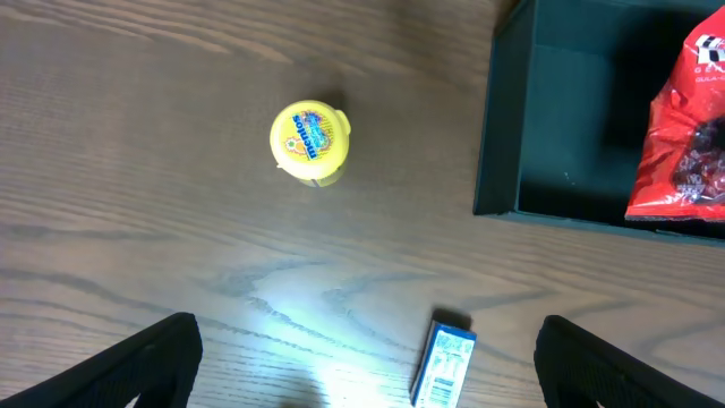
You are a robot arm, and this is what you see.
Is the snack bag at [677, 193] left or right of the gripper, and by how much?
8.8 inches to the right

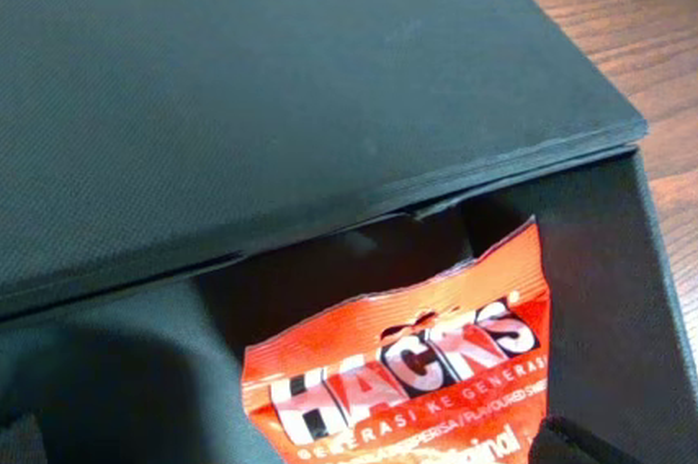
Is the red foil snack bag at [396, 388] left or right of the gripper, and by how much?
1.4 inches to the right

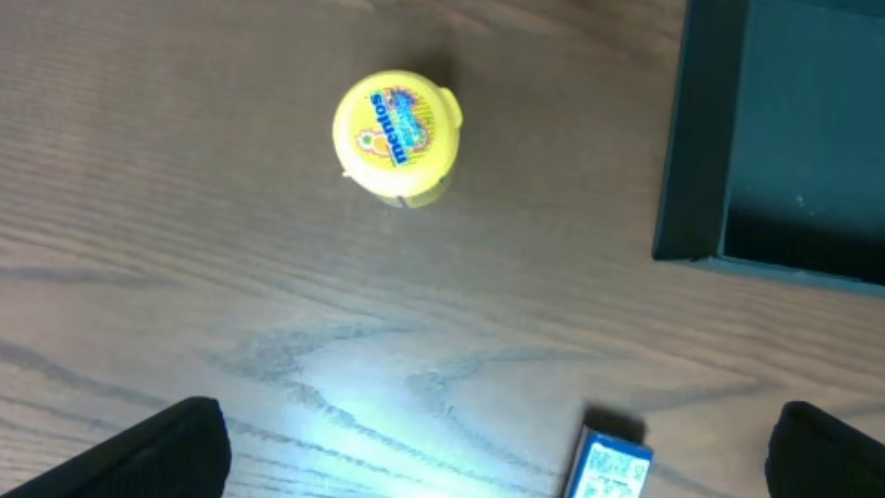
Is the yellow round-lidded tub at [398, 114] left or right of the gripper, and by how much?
1.6 inches to the left

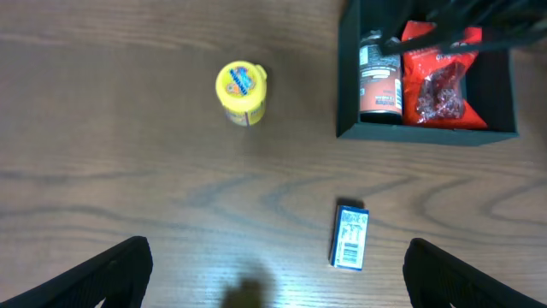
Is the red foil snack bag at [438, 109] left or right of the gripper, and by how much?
8.4 inches to the right

